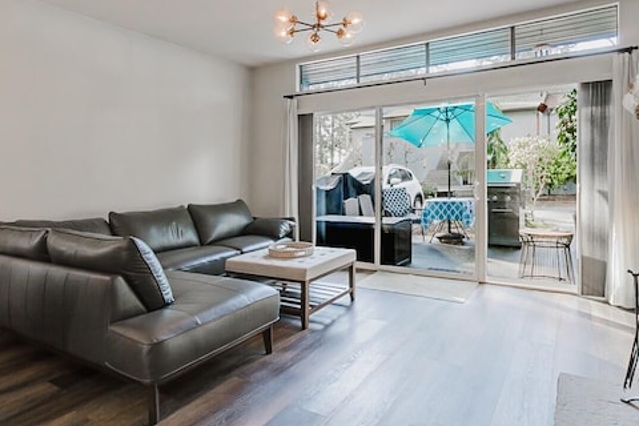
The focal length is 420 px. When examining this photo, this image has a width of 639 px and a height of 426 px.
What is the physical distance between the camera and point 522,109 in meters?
4.66

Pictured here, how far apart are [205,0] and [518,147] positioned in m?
3.71

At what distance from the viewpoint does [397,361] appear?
2.70 m

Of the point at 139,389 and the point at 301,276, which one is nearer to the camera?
the point at 139,389

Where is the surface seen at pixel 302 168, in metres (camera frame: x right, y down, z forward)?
(-0.23, -0.63, 5.79)

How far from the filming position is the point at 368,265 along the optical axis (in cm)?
535

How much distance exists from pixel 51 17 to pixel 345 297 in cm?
380

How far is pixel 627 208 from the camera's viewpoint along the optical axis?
11.9 ft

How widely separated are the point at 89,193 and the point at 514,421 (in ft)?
13.3

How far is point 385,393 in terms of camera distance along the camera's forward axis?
2.33 metres

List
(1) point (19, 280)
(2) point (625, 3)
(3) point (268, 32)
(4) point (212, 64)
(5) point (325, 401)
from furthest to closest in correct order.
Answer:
(4) point (212, 64) > (3) point (268, 32) > (2) point (625, 3) > (1) point (19, 280) > (5) point (325, 401)

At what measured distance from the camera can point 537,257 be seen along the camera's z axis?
4.98 m

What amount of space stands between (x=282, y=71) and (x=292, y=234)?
7.89 feet

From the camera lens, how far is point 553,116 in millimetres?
4669

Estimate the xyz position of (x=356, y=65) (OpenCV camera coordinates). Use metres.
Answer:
(0.49, -1.95, 5.36)

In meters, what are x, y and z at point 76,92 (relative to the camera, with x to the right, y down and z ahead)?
(-2.35, -1.17, 4.02)

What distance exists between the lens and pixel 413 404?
87.4 inches

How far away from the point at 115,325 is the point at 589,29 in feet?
15.4

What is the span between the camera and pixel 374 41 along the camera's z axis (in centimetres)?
495

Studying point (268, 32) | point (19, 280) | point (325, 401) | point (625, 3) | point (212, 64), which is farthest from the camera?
point (212, 64)

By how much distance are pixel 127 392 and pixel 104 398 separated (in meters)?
0.11

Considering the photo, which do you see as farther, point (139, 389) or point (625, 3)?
point (625, 3)

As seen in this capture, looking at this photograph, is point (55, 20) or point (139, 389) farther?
point (55, 20)
